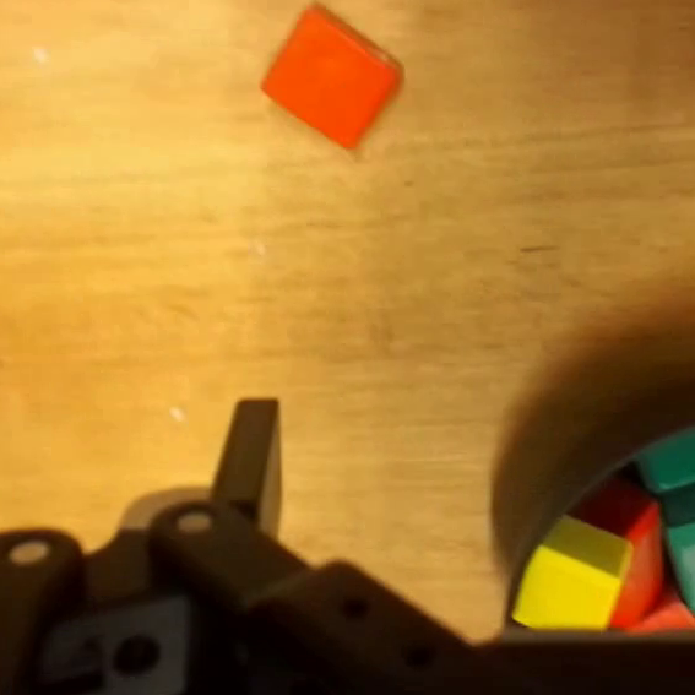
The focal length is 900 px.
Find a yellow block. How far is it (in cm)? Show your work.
Position in the image: (569, 590)
Edges: (528, 565), (618, 595)
Size in pixels = sqrt((618 - 528)^2 + (595 - 565)^2) = 95 px
Real size ≈ 2.8 cm
Depth = focal length * real size / size in pixels = 900 * 2.8 / 95 = 26.5 cm
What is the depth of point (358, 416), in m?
0.33
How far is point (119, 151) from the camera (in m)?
0.29
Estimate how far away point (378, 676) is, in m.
0.08
